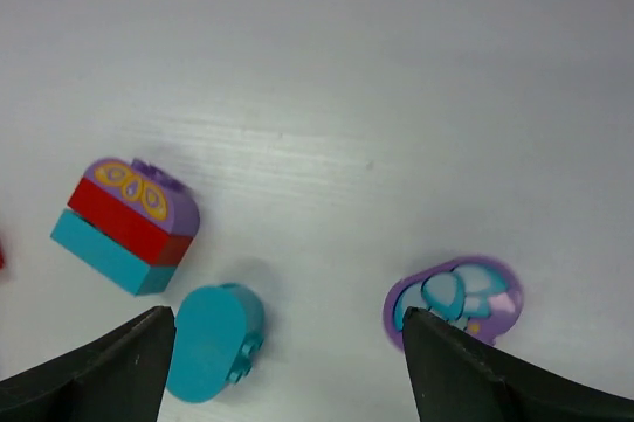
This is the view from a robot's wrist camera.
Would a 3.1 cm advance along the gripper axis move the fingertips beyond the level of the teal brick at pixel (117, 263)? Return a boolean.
false
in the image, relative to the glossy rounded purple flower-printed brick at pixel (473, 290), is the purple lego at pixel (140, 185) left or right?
left
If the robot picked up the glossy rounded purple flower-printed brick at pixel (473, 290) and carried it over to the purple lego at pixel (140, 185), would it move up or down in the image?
up
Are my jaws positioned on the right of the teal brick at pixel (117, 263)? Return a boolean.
true
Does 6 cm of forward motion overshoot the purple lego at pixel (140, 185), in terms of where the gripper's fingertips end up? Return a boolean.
false
